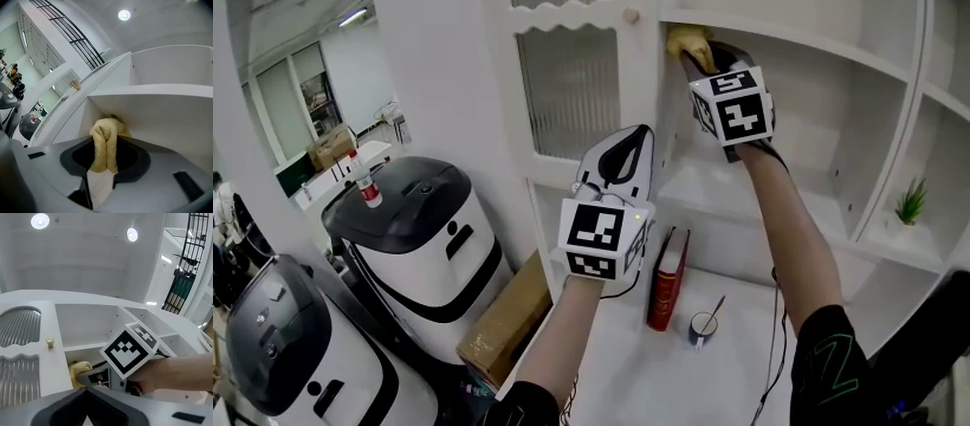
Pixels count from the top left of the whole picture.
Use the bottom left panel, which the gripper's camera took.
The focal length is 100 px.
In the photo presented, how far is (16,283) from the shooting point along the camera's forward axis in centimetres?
234.2

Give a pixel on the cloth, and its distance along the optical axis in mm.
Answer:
(79, 368), 219 mm

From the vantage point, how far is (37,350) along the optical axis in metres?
0.176

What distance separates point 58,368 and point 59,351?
0.046 meters

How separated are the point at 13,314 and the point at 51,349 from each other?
0.260 meters

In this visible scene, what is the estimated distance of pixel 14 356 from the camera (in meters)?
0.141

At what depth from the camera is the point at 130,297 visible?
4476 mm

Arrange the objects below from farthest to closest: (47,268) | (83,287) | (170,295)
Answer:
(170,295) > (83,287) > (47,268)

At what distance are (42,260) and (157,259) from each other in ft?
14.004

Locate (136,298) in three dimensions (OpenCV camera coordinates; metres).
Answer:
(1.410, -0.996, 4.610)

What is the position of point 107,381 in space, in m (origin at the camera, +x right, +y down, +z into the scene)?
(0.007, 0.123, 0.170)

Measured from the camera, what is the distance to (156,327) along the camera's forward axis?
0.713 meters

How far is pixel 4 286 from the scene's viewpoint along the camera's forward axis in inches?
83.50

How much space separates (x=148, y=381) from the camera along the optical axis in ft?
0.498

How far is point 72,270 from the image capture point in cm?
307.4

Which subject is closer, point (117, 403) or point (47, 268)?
point (117, 403)

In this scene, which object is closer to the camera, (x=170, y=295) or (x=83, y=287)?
(x=83, y=287)

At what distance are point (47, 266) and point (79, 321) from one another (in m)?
3.219
